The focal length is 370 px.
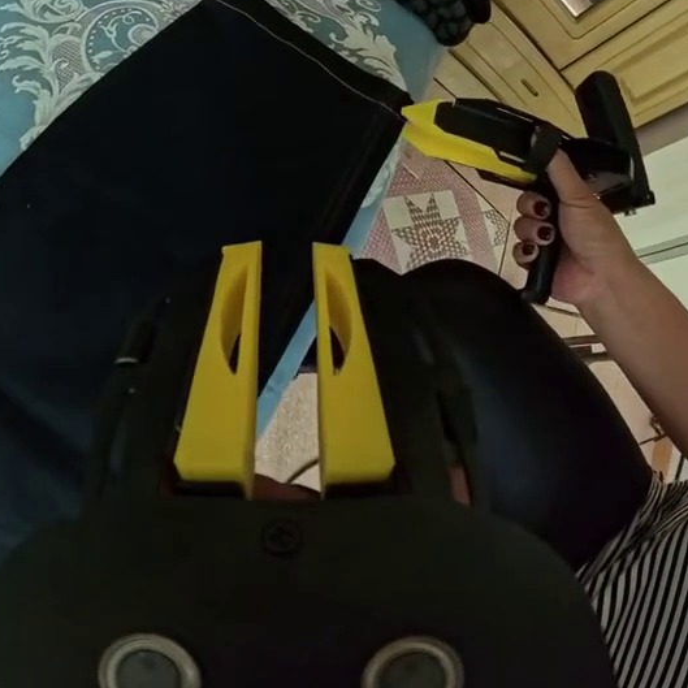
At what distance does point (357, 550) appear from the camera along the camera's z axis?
0.06m

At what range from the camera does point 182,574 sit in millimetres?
49

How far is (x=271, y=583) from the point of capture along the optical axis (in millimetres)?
51

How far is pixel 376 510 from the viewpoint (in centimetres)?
6.0

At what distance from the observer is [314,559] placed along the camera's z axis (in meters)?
0.05

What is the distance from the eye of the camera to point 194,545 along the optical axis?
0.05 meters

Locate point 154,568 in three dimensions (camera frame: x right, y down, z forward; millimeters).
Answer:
(-28, 37, 48)

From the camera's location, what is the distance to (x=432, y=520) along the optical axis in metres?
0.06

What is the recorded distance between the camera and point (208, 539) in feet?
0.17

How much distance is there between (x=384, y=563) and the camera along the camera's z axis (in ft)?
0.18
